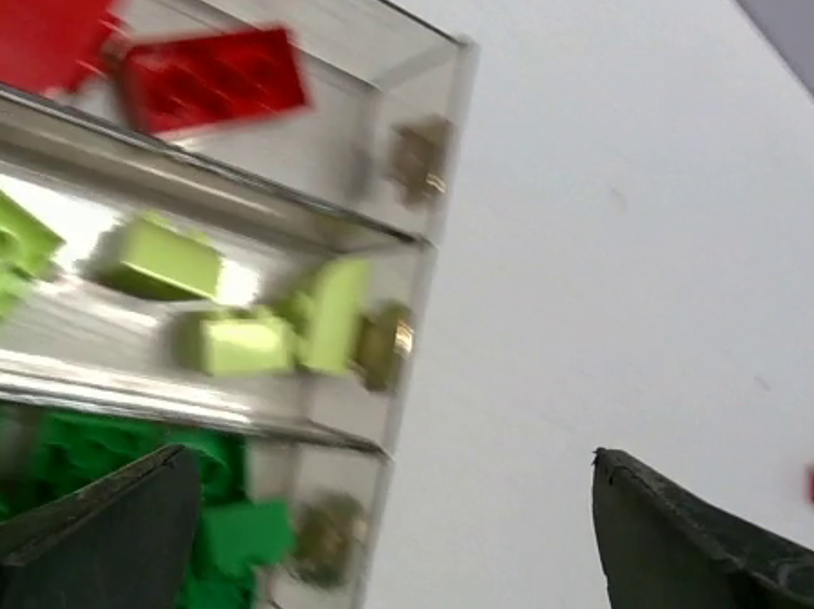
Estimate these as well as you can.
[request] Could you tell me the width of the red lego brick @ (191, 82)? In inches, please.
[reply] 1.2
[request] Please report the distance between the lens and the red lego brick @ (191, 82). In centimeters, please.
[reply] 25.3
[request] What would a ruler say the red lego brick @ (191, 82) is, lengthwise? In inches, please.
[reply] 2.6
